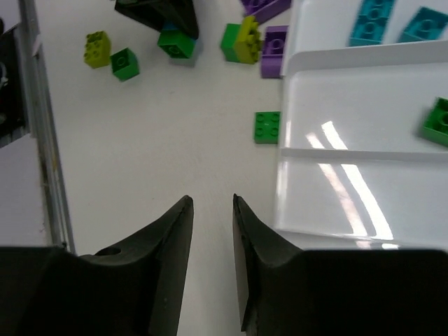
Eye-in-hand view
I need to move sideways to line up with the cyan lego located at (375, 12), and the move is 0.163 meters to the right.
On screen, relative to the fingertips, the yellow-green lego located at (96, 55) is higher.
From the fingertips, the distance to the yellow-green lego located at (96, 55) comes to 0.367 meters.
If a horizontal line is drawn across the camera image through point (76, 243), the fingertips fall above it.
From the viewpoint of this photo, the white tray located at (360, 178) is 0.274 meters away.
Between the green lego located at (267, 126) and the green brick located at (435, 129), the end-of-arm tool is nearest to the green lego.
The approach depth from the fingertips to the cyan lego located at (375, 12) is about 0.229 meters.
